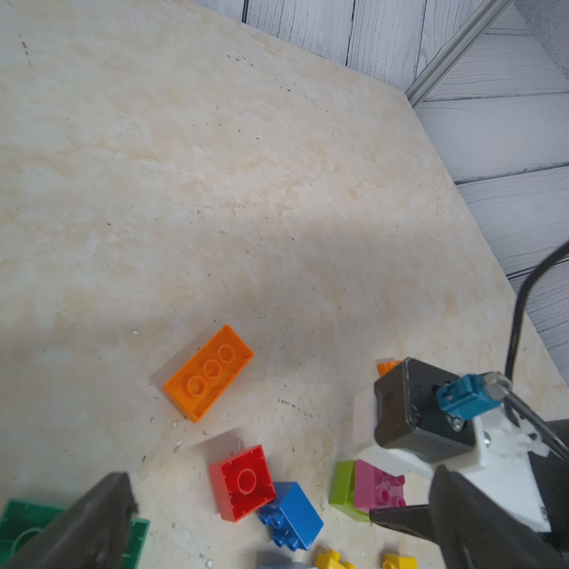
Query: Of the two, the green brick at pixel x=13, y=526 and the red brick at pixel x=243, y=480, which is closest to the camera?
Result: green brick
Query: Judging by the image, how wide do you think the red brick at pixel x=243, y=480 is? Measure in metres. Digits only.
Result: 0.036
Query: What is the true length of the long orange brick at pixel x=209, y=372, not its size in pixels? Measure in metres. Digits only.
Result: 0.063
